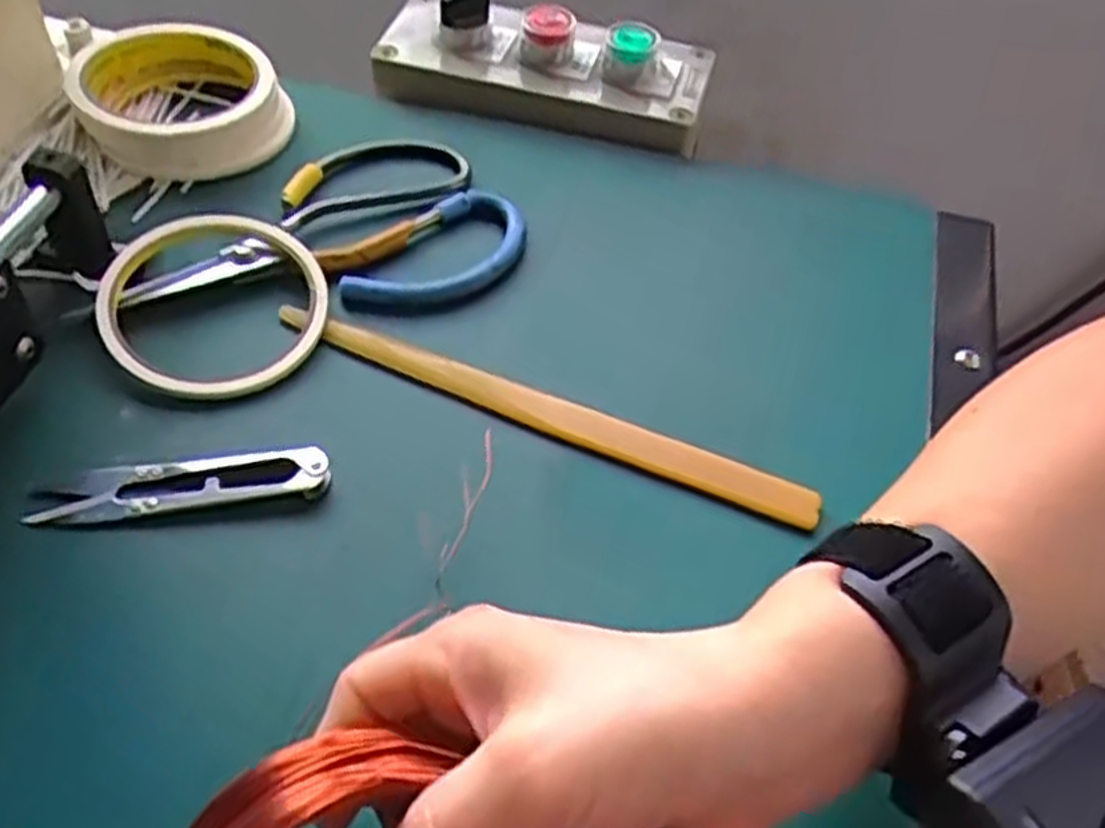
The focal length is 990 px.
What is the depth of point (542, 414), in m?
0.39
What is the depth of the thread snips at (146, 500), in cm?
35.6
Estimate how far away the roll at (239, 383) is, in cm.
40.1
